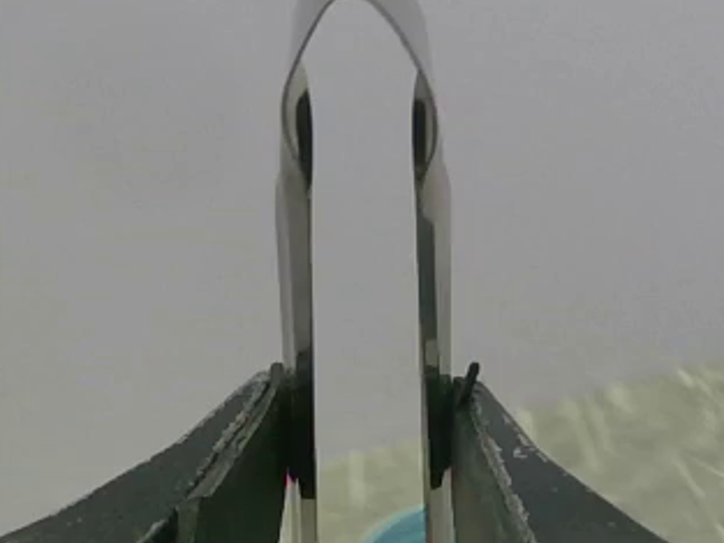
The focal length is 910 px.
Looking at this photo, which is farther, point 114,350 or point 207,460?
point 114,350

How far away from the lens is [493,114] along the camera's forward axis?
62.9 centimetres

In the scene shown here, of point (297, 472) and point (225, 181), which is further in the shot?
point (225, 181)

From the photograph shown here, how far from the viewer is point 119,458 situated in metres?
0.67

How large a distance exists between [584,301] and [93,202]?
1.295 feet

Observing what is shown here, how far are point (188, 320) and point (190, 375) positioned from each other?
4.6cm

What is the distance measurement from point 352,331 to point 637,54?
0.29m

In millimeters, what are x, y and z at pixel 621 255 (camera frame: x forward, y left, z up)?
(727, -211, 13)

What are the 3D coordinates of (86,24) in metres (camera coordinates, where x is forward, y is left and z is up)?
(0.520, 0.155, 0.140)

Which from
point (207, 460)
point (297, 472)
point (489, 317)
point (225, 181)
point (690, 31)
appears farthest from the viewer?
point (489, 317)

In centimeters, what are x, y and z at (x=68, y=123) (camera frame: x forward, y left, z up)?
(54.3, 17.3, 8.7)

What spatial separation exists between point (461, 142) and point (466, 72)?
50 mm

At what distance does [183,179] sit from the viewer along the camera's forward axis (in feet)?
1.91

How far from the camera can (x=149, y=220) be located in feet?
1.93

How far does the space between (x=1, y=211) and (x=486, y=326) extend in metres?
0.37

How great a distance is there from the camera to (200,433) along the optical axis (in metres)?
0.12

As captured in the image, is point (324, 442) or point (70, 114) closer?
point (70, 114)

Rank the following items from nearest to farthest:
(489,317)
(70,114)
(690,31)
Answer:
(70,114), (690,31), (489,317)

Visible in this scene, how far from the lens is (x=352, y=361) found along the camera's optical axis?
69.4 cm

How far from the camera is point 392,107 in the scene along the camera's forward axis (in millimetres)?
602

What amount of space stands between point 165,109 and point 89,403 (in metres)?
0.22

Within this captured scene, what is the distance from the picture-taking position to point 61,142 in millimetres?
548

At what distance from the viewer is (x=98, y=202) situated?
57.2cm
